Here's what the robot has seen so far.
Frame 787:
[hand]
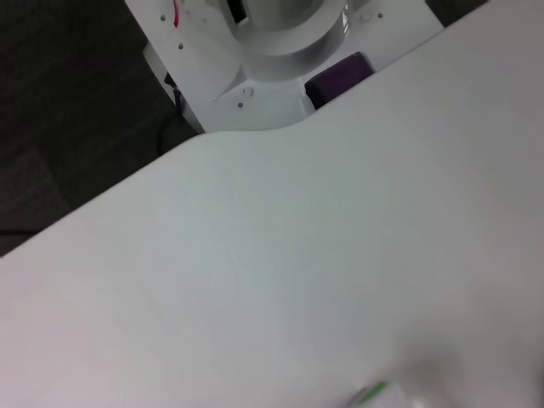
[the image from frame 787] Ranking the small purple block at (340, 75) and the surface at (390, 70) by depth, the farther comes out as the small purple block at (340, 75).
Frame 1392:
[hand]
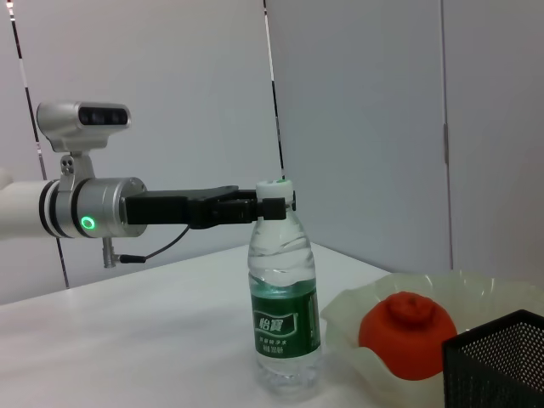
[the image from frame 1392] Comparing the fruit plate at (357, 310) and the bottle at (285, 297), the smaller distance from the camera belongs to the bottle.
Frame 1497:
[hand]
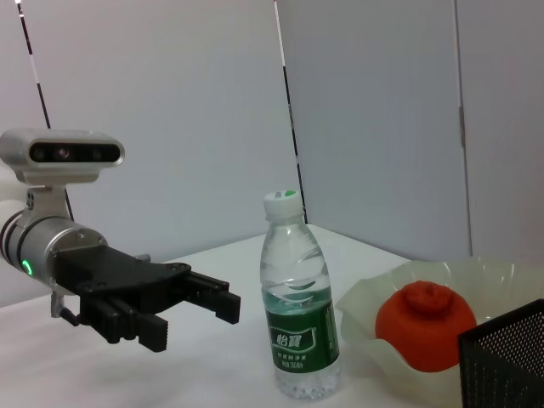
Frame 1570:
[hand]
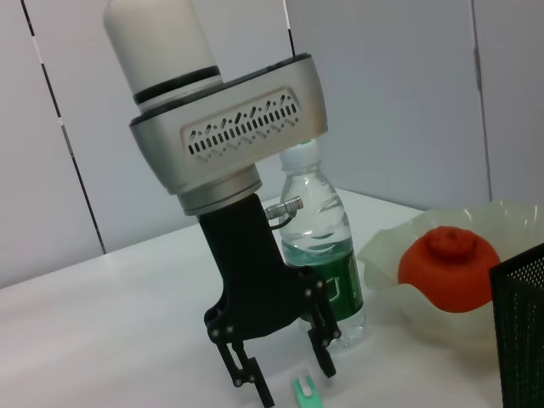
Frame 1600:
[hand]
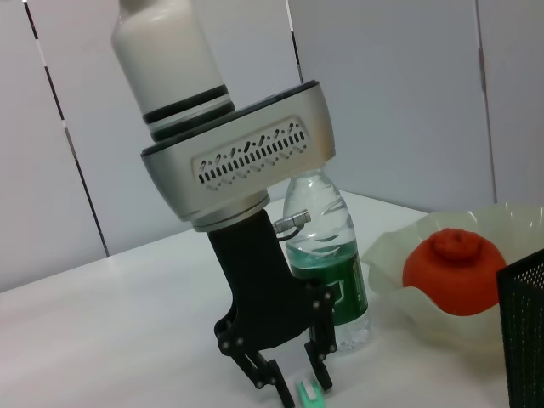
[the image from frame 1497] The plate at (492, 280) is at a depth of 21 inches.
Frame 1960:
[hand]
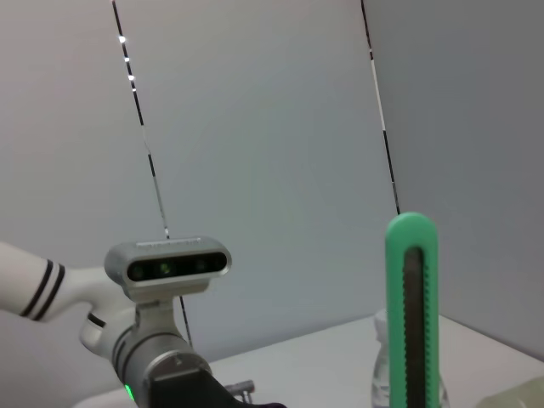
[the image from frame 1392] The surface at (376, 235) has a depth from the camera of 30 inches.
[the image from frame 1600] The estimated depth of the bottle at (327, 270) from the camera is 16 inches.
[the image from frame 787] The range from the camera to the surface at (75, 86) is 44 inches.
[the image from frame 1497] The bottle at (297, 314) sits 17 inches from the camera.
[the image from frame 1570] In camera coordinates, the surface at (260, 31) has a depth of 35 inches.
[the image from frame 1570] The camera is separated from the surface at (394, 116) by 29 inches.
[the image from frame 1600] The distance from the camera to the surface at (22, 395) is 19 inches.
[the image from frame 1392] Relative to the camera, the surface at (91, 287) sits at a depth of 32 inches.
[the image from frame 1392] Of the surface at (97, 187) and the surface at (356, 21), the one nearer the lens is the surface at (97, 187).
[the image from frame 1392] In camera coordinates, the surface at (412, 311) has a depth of 18 inches.
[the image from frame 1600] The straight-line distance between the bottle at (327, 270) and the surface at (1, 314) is 20 inches.
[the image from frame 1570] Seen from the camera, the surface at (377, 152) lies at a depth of 31 inches.
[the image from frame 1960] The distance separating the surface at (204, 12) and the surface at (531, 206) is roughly 22 inches.
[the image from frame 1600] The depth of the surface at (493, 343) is 16 inches.
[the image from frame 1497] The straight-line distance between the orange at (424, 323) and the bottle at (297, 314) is 5 inches.
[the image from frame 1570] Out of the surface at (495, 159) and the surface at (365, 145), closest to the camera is the surface at (495, 159).
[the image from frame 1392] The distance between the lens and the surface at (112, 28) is 32 inches.
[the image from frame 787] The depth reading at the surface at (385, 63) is 31 inches.
